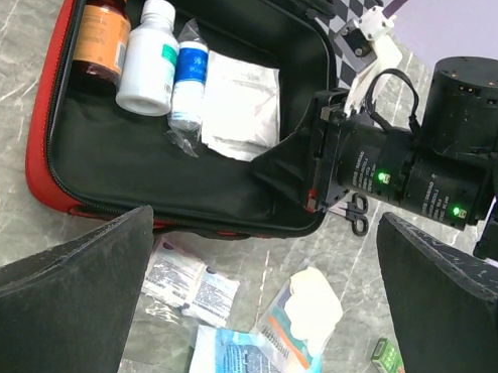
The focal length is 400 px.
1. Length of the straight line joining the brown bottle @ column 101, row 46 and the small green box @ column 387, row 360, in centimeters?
50.0 cm
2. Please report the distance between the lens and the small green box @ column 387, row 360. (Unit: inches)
20.6 in
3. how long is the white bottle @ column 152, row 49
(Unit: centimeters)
10.7 cm
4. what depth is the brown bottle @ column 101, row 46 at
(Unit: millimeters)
311 mm
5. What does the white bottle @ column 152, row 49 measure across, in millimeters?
41 mm
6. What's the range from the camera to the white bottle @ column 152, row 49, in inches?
13.4 in
